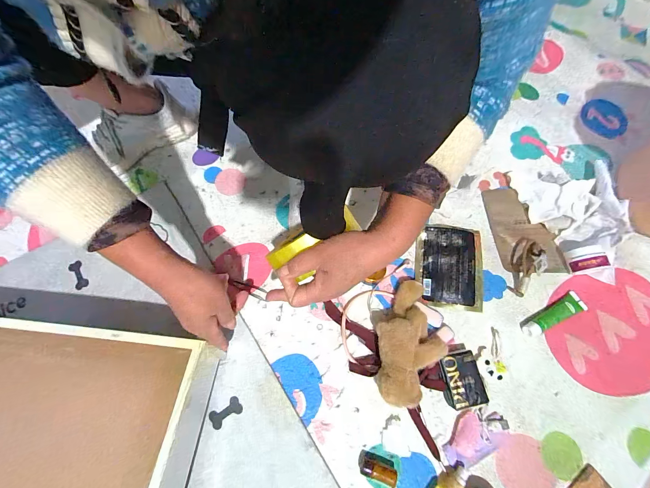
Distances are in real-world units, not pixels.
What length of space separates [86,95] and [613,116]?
104.8 cm

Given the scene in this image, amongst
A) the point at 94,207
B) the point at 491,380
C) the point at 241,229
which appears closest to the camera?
the point at 94,207

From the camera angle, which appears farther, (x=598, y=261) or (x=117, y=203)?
(x=598, y=261)

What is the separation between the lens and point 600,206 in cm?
51.7

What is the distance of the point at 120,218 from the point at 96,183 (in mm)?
37

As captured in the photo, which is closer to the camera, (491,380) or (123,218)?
(123,218)

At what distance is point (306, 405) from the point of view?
1.410 ft

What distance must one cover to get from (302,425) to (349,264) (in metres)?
0.28

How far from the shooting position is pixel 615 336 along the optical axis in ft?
1.56

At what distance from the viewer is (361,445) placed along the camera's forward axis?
410 mm

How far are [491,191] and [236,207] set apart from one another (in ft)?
1.69

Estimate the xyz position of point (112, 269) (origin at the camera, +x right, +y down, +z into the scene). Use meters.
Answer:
(-0.379, 0.047, 0.514)

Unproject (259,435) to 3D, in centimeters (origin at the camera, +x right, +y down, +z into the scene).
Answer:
(-9.4, 27.5, 41.2)

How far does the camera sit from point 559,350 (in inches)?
18.25

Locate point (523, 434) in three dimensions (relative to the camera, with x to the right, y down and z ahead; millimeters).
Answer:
(288, 277, 415)

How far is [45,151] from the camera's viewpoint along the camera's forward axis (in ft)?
0.79

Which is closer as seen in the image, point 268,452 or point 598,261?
point 268,452

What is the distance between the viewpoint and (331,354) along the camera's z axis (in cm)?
45.7

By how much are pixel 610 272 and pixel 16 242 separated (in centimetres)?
106.2

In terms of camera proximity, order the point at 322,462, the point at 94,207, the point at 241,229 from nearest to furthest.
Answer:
1. the point at 94,207
2. the point at 322,462
3. the point at 241,229

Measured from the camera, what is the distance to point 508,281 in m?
0.49

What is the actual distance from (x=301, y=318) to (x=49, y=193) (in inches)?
13.66

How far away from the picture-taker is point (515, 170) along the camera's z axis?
0.58m
